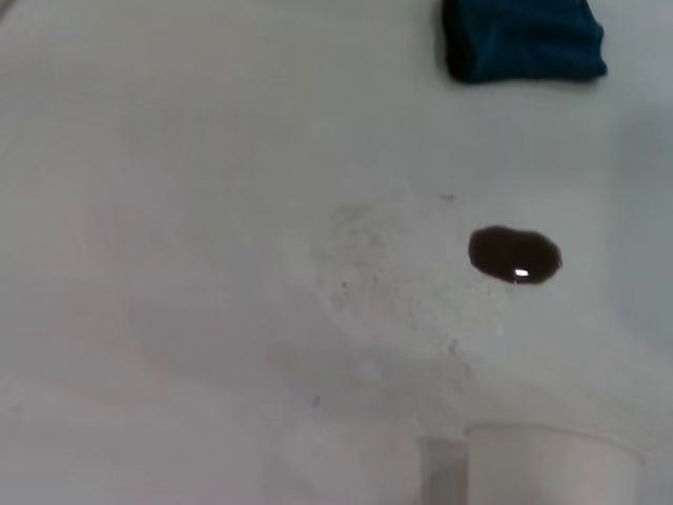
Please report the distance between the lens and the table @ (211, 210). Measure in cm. about 37cm
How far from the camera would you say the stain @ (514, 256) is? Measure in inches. about 15in
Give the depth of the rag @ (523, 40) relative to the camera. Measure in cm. about 44cm
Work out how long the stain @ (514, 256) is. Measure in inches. about 2in
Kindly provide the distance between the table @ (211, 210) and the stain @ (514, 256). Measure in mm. about 176mm
